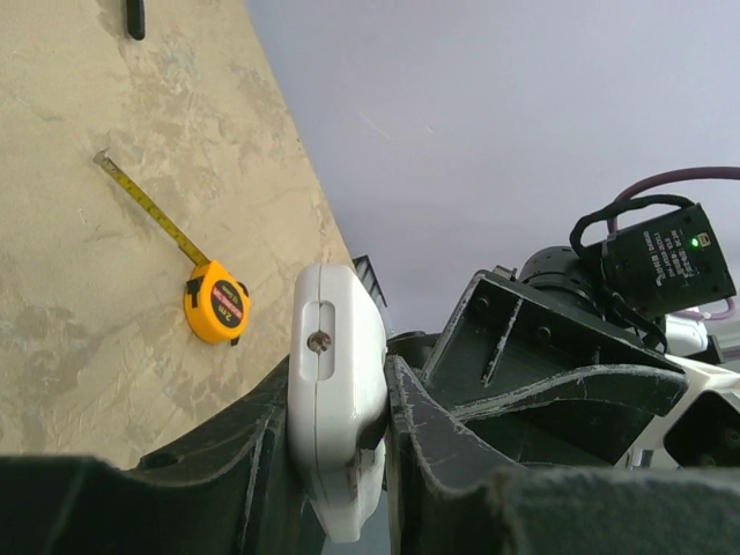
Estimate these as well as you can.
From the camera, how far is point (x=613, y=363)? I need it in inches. ~8.5 inches.
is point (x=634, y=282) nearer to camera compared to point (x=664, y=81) Yes.
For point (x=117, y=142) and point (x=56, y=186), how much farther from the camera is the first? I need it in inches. ~2.3 inches.
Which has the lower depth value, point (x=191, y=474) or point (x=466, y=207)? Point (x=191, y=474).
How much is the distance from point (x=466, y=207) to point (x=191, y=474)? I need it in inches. ~28.8 inches.
